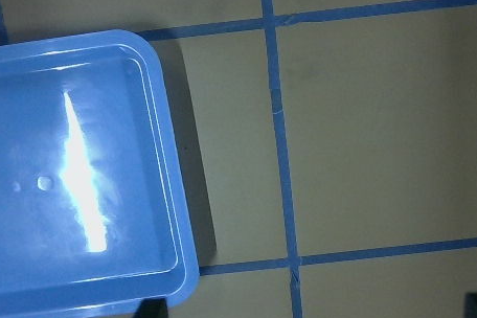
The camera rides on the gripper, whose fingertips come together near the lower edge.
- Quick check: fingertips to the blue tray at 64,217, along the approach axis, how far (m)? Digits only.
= 0.315
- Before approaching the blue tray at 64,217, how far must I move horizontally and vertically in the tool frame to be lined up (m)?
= left by 0.223 and down by 0.063
